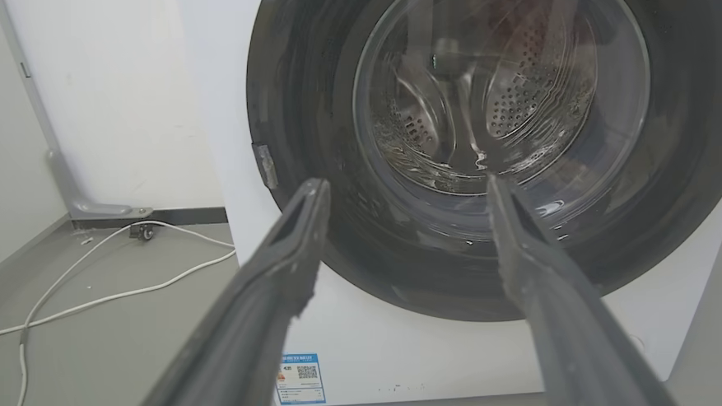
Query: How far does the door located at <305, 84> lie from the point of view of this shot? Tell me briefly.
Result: 15.1 inches from the camera.
